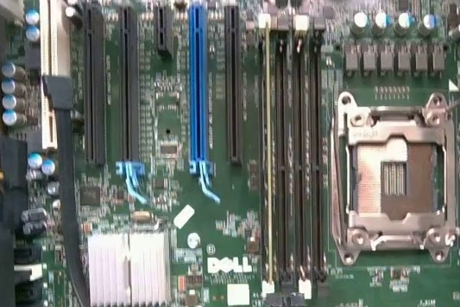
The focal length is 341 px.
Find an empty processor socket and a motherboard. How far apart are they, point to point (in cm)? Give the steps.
Empty processor socket: pixel (392, 179), depth: about 20.2 cm
Motherboard: pixel (211, 236), depth: about 20.2 cm
Offset across the image: about 11.3 cm
Depth offset = 20.2 - 20.2 = 0.0 cm
Straight-line distance = sqrt(offset across the image^2 + depth offset^2) = sqrt(11.3^2 + 0.0^2) = 11.3 cm
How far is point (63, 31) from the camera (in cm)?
19.1
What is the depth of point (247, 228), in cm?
20.3
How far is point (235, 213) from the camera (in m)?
0.203
